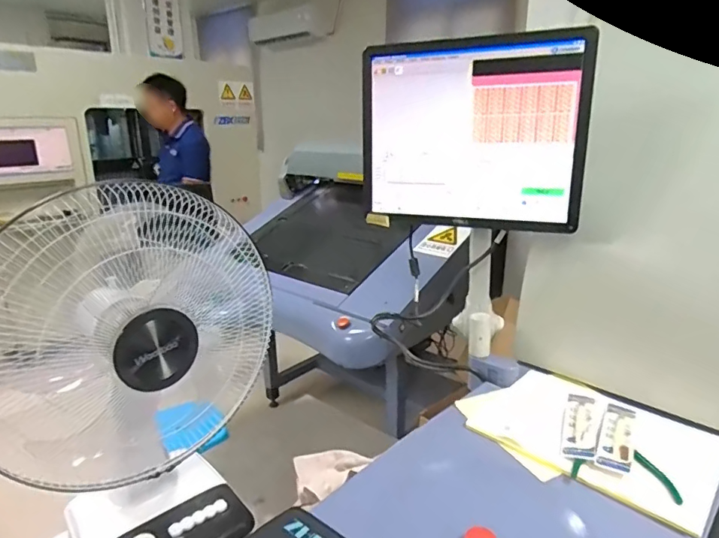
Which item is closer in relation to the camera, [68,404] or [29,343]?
[29,343]

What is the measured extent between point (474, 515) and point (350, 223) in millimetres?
1420

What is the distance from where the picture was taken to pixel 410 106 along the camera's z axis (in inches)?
32.95

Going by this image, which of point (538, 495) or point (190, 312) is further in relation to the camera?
point (190, 312)

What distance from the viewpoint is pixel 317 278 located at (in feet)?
6.304

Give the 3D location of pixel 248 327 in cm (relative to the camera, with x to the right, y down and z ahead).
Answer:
(-20.1, 10.6, 87.5)

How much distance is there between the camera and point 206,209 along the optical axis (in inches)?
31.73

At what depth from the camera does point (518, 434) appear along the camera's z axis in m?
0.729

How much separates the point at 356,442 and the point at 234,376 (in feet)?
1.586

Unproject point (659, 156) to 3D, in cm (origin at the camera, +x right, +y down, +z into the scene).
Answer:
(48.8, -18.3, 78.3)

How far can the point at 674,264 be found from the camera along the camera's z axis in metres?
0.765

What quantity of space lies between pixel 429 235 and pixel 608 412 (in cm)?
105.4

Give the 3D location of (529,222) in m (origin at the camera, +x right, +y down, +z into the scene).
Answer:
(0.284, -0.078, 0.808)

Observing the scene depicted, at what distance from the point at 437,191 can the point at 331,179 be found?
159.5cm

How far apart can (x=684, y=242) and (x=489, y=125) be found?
355 mm

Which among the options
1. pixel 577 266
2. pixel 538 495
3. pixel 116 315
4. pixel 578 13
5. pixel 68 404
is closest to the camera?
pixel 538 495

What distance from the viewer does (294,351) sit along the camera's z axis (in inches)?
94.20

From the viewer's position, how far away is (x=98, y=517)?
0.858 meters

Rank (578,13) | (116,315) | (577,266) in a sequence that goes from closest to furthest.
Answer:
1. (116,315)
2. (577,266)
3. (578,13)

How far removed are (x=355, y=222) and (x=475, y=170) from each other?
3.699ft

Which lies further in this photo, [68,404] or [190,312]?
[190,312]

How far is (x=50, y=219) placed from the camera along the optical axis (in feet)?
2.105

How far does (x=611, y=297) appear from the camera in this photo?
831 millimetres
